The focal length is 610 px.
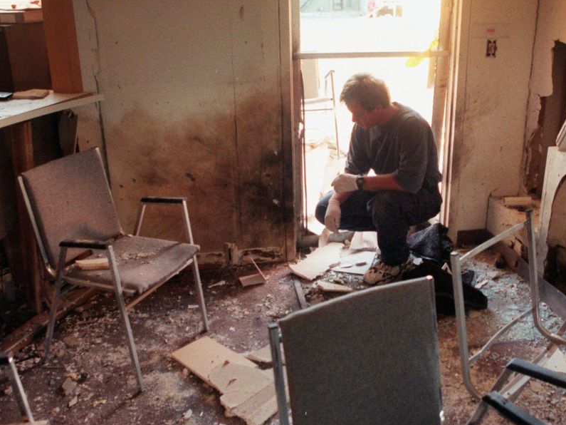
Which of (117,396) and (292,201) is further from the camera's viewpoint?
(292,201)

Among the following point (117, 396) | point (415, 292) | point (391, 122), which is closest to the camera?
point (415, 292)

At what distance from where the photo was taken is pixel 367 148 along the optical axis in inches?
138

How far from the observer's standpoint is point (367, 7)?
3745mm

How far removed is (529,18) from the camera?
355 cm

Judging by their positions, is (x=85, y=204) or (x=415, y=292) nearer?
(x=415, y=292)

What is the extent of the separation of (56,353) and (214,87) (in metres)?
1.63

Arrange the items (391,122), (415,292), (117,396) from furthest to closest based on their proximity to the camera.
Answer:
1. (391,122)
2. (117,396)
3. (415,292)

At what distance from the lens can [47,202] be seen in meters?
2.70

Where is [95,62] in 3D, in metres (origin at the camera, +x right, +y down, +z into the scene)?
(-1.01, -0.81, 3.41)

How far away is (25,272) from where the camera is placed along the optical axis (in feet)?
10.7

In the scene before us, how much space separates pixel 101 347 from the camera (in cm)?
300

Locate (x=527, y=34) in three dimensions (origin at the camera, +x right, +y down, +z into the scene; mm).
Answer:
(1480, -1078, 3584)

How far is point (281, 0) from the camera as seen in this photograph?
3.38 metres

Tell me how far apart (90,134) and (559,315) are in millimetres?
2756

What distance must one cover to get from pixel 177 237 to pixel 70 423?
1.49m

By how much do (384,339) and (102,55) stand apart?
8.33 ft

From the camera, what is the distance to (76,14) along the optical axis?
3326 mm

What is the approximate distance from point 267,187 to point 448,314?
52.5 inches

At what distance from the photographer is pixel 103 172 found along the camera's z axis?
3.05 m

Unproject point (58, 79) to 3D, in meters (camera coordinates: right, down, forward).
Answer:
(-1.22, -0.72, 3.44)

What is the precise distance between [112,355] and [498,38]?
9.16 feet

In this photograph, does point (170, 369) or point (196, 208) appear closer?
point (170, 369)
